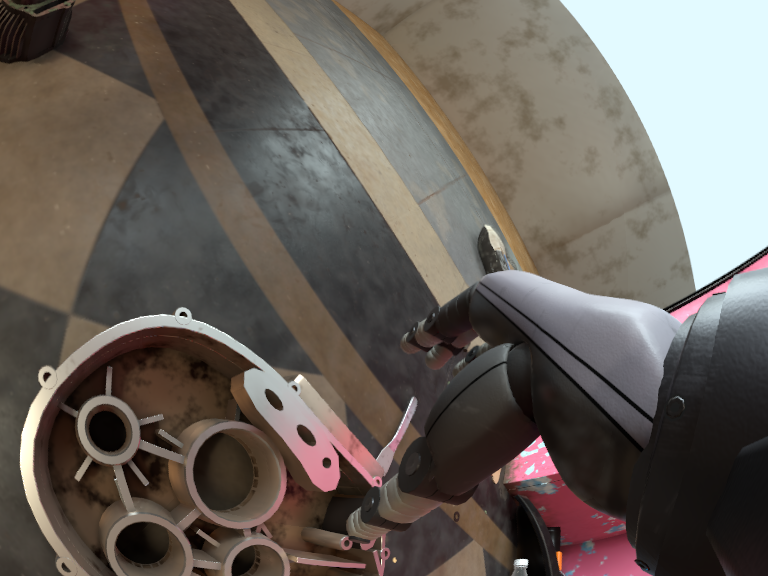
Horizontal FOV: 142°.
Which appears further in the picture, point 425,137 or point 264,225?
point 425,137

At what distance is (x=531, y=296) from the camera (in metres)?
0.081

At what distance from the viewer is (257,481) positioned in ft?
0.727

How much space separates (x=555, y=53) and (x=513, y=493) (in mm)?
3778

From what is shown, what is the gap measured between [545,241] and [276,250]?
3.504m

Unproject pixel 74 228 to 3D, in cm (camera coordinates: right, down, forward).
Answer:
(-29.4, -5.7, 18.6)

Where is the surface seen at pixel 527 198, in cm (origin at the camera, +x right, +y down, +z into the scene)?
(160.3, -100.0, 312.0)

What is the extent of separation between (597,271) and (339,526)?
3883 mm

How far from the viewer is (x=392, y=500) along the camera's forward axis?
0.298 feet

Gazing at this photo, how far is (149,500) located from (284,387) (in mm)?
148

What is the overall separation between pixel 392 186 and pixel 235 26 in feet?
2.081

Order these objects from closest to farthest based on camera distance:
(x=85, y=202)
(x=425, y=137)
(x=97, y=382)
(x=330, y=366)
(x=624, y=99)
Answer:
(x=97, y=382) → (x=85, y=202) → (x=330, y=366) → (x=425, y=137) → (x=624, y=99)

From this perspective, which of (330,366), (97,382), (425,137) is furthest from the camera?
(425,137)

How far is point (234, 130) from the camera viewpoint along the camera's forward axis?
16.37 inches

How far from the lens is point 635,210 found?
8.649 ft

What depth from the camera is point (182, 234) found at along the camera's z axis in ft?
0.956

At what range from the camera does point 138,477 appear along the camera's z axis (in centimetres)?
13.4

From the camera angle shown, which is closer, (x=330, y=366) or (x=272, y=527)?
(x=272, y=527)

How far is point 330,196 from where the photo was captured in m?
0.557

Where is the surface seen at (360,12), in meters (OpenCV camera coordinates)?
(-0.235, -2.753, 2.237)

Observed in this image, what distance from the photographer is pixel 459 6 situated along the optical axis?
2406 millimetres

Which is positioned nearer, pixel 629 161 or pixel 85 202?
pixel 85 202

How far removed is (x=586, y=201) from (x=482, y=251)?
8.490 feet
